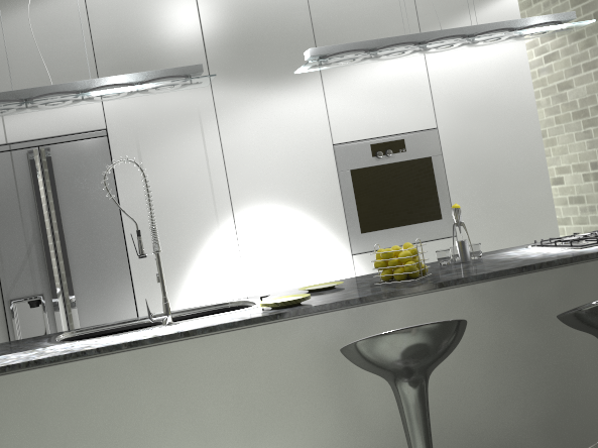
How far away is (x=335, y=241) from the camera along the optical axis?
5612mm

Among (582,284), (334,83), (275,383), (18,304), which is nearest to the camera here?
(275,383)

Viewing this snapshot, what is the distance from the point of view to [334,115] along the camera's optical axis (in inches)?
222

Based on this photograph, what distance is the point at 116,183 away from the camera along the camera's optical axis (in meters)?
5.29

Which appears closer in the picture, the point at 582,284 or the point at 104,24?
the point at 582,284

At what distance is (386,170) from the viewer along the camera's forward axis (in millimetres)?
5697

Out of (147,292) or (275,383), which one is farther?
(147,292)

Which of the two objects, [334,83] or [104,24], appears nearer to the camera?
[104,24]

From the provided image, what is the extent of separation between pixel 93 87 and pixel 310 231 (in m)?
1.96

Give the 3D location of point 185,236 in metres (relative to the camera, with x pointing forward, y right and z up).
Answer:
(5.39, -0.69, -0.08)

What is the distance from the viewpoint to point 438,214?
18.9 feet

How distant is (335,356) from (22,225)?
2360mm

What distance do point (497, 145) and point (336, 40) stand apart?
1251 mm

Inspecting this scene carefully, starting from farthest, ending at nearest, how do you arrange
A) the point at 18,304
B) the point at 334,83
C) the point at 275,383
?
the point at 334,83
the point at 18,304
the point at 275,383

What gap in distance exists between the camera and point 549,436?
3.84 metres

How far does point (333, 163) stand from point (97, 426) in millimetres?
2689

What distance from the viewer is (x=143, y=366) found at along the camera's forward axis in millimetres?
3440

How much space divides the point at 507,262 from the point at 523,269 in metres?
0.23

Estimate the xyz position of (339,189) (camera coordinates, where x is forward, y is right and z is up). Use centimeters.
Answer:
(562, 25, 22)

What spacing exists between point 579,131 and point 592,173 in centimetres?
36

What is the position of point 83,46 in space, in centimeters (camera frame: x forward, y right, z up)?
(526, -129, 106)

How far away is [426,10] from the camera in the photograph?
228 inches

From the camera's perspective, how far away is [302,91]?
5580 millimetres
